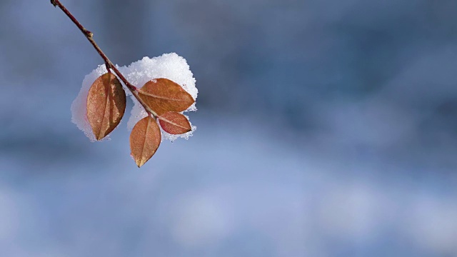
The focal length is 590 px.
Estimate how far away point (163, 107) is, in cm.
19.7
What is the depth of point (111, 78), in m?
0.195
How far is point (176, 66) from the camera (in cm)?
21.0
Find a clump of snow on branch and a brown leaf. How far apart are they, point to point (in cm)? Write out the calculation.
Clump of snow on branch: pixel (138, 80), depth ≈ 20.1 cm
Brown leaf: pixel (105, 105), depth ≈ 19.6 cm
Gap across the image ≈ 1.4 cm
Depth gap = 20.1 − 19.6 = 0.5 cm
Distance = √(gap across the image² + depth gap²) = √(1.4² + 0.5²) = 1.5 cm
